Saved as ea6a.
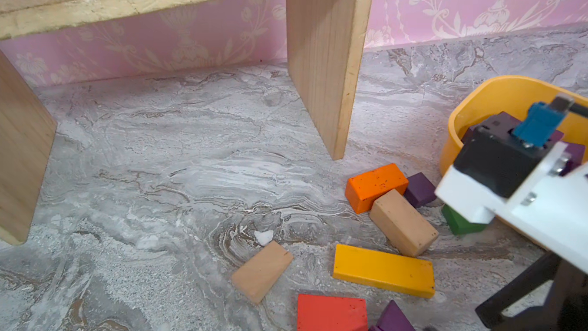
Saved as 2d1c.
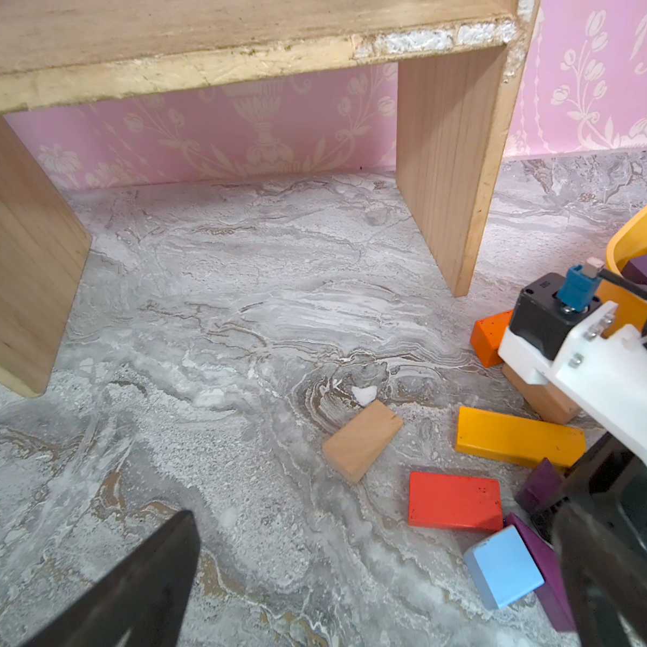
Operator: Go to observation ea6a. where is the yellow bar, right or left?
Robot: right
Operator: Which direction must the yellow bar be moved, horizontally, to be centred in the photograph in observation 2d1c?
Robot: left
